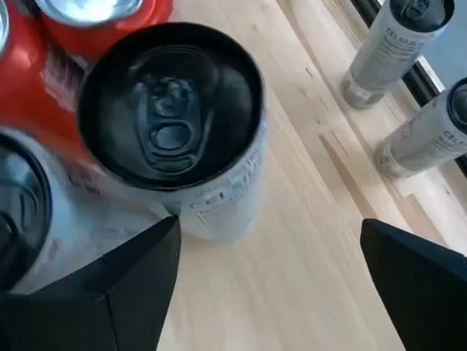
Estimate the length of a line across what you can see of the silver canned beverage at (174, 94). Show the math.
Real span ≈ 5.8 cm
Edge pixels: (164, 205), (181, 23)
Span in pixels = √((181 - 164)² + (205 - 23)²) = 183 px
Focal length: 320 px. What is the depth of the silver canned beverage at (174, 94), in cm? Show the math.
Distance = focal length · real span / span in pixels = 320 · 5.8 / 183 = 10.1 cm
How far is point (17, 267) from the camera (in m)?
0.086
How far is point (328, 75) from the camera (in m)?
0.423
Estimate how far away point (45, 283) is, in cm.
9.3
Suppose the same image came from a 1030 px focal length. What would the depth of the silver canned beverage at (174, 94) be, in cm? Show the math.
Distance = focal length · real span / span in pixels = 1030 · 5.8 / 183 = 32.6 cm
